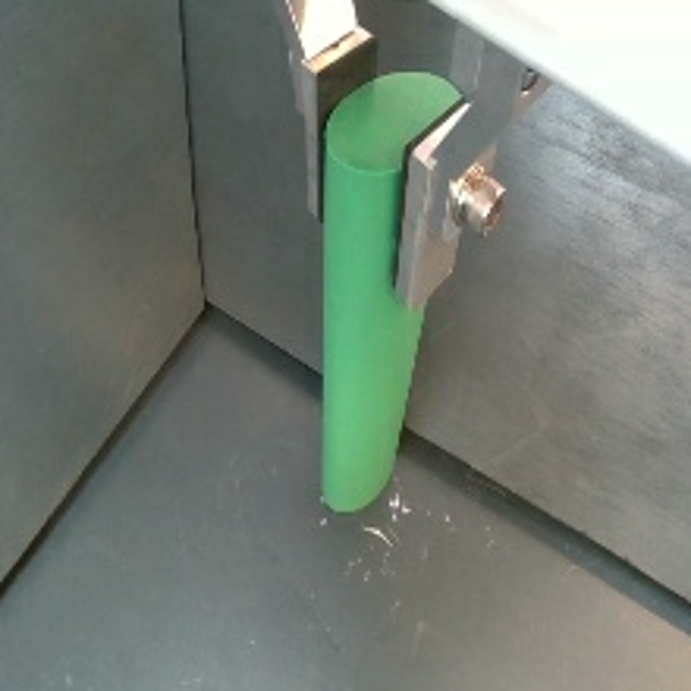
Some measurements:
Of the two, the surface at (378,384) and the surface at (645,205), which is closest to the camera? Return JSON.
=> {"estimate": "surface at (378,384)"}
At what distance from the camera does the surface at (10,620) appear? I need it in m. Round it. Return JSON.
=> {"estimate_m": 0.21}
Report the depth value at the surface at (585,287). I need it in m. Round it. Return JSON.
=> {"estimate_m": 0.22}
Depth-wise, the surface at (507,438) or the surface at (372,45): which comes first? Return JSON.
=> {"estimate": "surface at (372,45)"}
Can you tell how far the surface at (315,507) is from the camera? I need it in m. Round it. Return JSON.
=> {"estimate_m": 0.24}
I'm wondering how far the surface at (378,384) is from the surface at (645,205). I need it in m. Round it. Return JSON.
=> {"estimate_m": 0.13}
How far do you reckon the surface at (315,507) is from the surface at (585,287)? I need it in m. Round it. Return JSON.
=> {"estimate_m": 0.15}
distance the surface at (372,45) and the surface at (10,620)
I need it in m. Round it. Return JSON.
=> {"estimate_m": 0.23}
